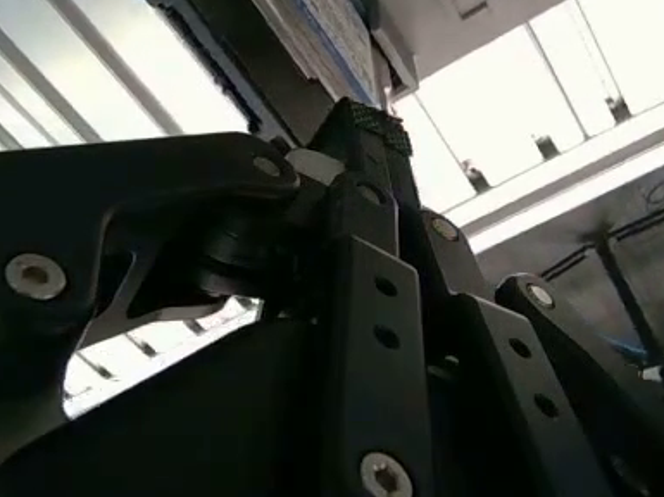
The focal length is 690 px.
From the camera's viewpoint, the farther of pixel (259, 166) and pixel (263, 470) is pixel (259, 166).
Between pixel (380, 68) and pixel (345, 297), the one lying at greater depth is pixel (380, 68).
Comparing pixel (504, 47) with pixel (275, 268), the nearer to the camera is pixel (275, 268).
